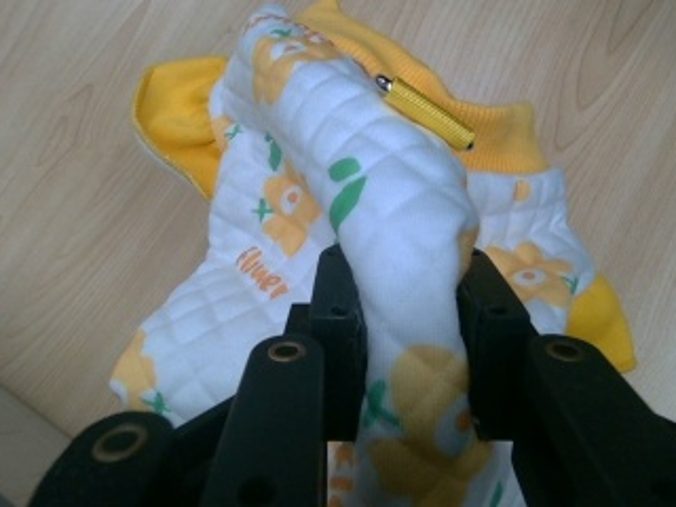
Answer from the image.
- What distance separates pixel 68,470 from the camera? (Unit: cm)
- Approx. 5.4 cm.
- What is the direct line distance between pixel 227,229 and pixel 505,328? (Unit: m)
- Approx. 0.110 m.
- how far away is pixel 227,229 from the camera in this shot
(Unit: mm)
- Approx. 162 mm.
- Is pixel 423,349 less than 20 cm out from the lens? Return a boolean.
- True
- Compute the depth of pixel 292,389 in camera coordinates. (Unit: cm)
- Approx. 6.4 cm.
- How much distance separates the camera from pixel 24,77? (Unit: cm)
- Approx. 30.3 cm.
